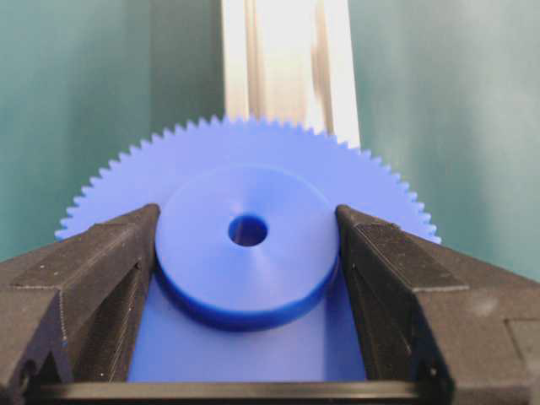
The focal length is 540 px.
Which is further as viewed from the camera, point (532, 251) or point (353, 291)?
point (532, 251)

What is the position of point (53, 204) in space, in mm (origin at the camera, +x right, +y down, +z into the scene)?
(-90, 3, 234)

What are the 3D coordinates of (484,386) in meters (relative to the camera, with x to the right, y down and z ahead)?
(0.032, 0.026, 0.075)

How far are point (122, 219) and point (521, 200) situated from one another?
0.513ft

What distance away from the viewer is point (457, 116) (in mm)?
216

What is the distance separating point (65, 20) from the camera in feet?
0.790

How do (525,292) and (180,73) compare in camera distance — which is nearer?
(525,292)

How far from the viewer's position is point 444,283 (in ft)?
0.313

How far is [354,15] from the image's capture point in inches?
8.81

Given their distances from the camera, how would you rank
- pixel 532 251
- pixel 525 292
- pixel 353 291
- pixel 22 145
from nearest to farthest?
pixel 525 292
pixel 353 291
pixel 532 251
pixel 22 145

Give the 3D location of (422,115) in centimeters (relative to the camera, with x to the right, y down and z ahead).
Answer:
(6.6, -3.4, 21.8)

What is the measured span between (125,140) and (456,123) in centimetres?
13.9

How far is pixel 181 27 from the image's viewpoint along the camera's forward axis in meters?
0.234

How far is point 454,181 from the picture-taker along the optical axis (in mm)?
214

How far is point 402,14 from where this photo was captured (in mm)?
223

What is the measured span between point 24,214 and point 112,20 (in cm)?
9.4

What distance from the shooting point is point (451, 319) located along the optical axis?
88 millimetres

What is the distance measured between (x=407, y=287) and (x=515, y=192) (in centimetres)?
14.1

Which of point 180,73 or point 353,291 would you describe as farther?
point 180,73

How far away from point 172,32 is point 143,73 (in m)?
0.022

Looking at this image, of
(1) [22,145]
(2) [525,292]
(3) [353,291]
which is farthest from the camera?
(1) [22,145]

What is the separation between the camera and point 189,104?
0.230 m

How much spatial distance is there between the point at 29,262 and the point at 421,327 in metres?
0.077
